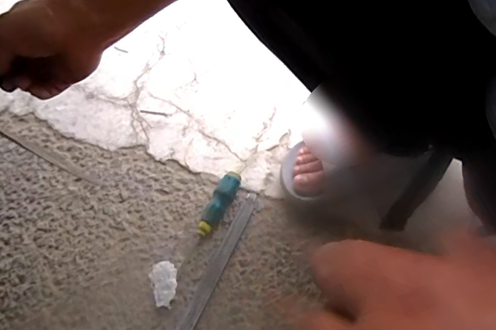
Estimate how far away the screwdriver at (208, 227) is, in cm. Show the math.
Opposite edges: (234, 172), (177, 274)
Real size parallel to the image plane ≈ 16.7 cm
Size in pixels = √((234 − 177)² + (274 − 172)²) = 117 px
Focal length ≈ 390 px
Depth = focal length × real size / size in pixels = 390 × 16.7 / 117 = 55.7 cm
